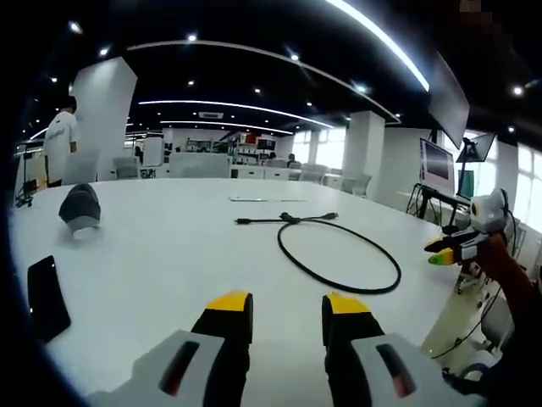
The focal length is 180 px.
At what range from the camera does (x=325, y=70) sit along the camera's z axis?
240.9cm

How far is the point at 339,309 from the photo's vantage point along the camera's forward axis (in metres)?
0.083

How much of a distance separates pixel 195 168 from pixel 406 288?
1205 mm

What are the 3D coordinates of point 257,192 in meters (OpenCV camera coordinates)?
(-0.102, -0.067, 0.719)

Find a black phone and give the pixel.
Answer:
[47,297]

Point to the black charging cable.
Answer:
(338, 254)

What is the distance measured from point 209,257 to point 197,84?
4.564 meters

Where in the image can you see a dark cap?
[80, 208]

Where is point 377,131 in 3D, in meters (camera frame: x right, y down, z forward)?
(2.414, -1.982, 3.809)

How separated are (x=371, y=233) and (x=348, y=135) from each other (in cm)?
469.1

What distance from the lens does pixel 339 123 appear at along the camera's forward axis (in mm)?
5432

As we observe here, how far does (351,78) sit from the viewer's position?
2.512m

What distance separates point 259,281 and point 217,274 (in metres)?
0.053

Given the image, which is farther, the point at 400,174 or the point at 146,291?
the point at 400,174

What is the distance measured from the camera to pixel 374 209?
2.190ft

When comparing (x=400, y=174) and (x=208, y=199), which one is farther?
(x=400, y=174)

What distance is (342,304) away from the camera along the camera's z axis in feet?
0.285

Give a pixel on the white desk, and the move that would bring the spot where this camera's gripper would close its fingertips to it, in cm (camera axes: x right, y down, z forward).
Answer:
(152, 254), offset (-18.6, 1.7, 7.8)

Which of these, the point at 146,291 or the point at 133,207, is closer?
the point at 146,291

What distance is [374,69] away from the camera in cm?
198.7

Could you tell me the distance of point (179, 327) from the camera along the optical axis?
0.362 ft
